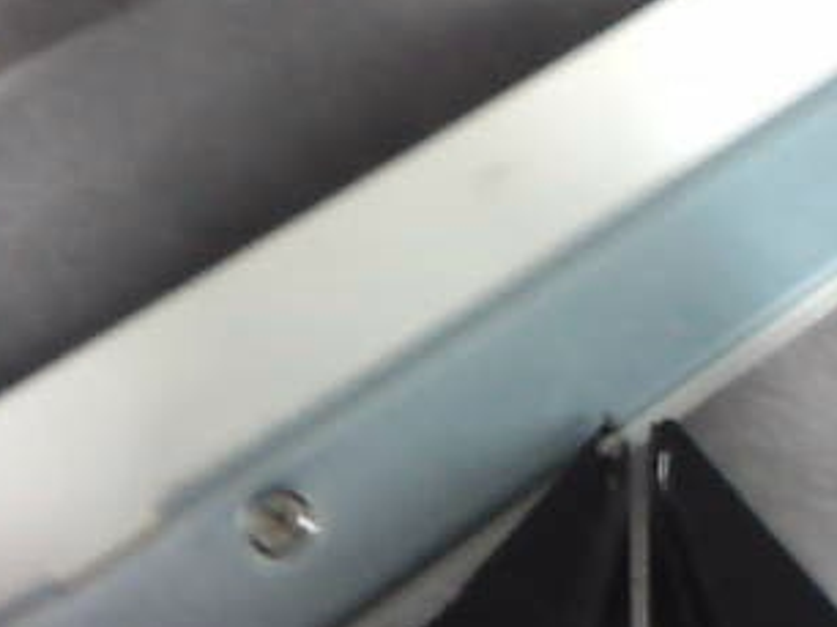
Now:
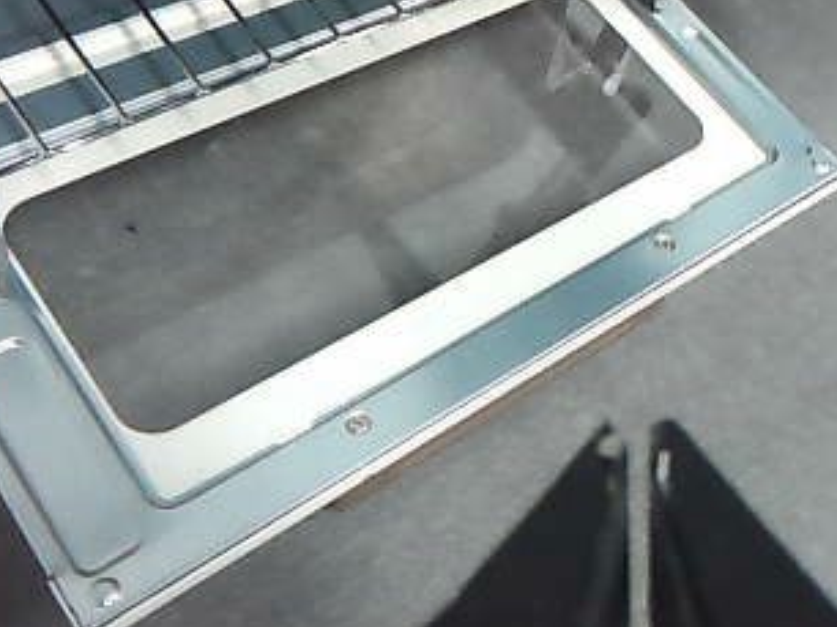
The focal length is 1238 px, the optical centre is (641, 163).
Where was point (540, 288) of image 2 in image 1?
[808, 84]
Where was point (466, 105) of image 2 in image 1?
out of view
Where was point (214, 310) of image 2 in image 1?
[30, 94]
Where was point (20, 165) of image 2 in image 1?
out of view
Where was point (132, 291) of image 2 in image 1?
out of view
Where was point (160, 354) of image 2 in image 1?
out of view
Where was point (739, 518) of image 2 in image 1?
on the gripper
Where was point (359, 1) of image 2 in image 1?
out of view
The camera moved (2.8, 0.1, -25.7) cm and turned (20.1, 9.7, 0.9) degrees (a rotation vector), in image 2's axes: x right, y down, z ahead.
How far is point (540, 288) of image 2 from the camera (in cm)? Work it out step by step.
Match in image 1: (808, 84)
Lens distortion: small
With the camera's turn undone = (808, 84) rotated by (-20.1, -9.7, -0.9) degrees = (600, 527)
Parallax in y = 527 - 288 = 239 px
Pixels from centre = 527 - 163 = 364 px
Depth = (focal length * move down - pixels from centre * move ahead) / parallax = (1238 * 0.1 - 364 * (-25.7)) / 239 = (123.8 - (-9354.8)) / 239 = 9478.6 / 239 = 39.7 cm
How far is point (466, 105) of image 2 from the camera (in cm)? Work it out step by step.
Match in image 1: out of view, so can't triangulate
Depth ~ 48.6 cm
